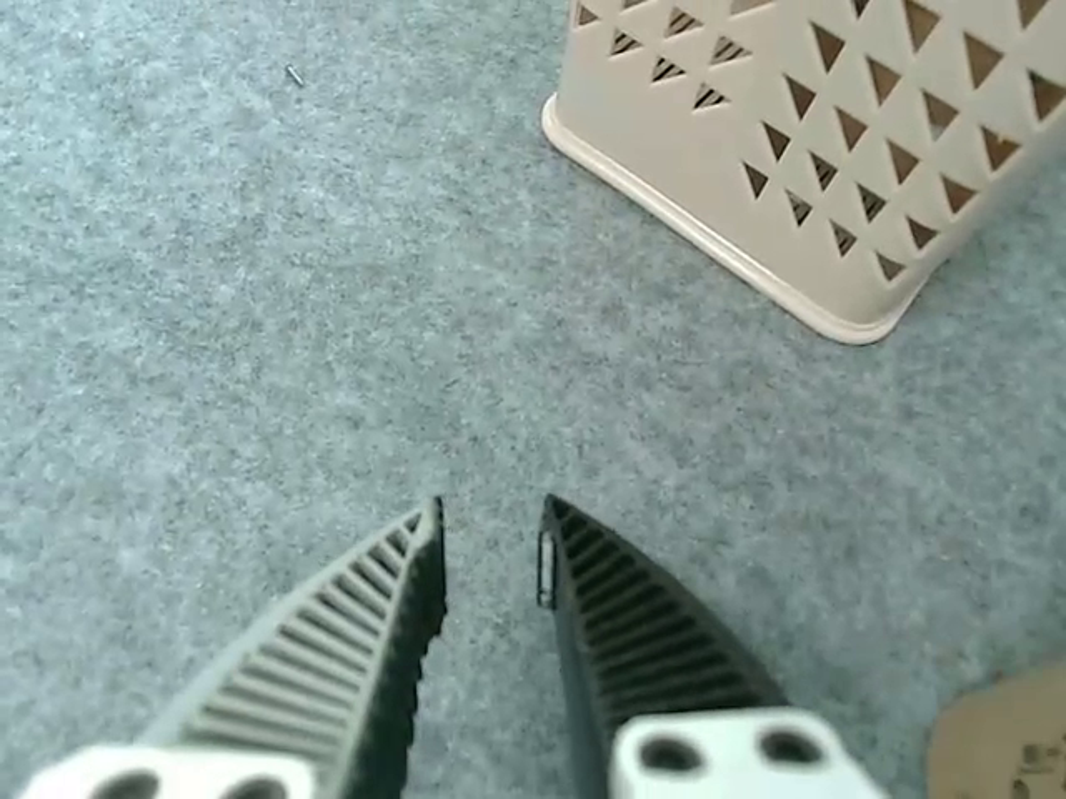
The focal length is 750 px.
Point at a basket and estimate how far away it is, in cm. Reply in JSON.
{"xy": [800, 150], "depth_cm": 22.0}
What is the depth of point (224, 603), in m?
0.194
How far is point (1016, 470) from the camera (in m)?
0.237
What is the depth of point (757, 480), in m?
0.226
